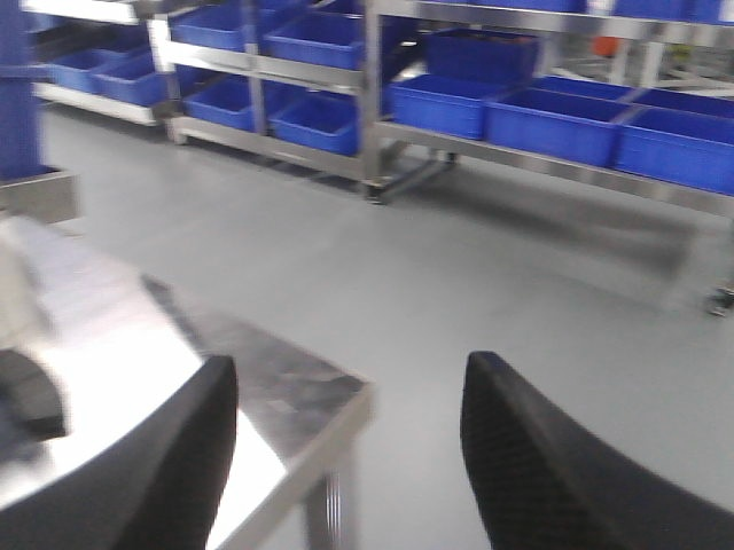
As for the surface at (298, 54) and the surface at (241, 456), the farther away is the surface at (298, 54).
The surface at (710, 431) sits 4.8 ft from the camera.
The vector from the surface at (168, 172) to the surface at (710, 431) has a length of 7.8 ft.
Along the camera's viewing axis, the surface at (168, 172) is 9.0 ft out.
